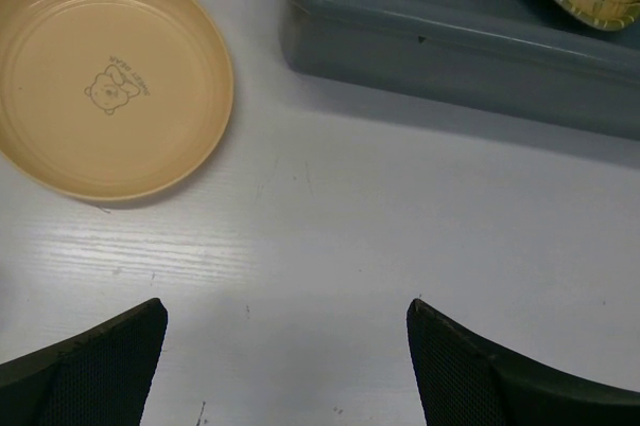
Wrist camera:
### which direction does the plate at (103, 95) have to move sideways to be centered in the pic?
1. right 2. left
1.

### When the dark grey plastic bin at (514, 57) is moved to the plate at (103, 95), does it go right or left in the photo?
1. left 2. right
1.

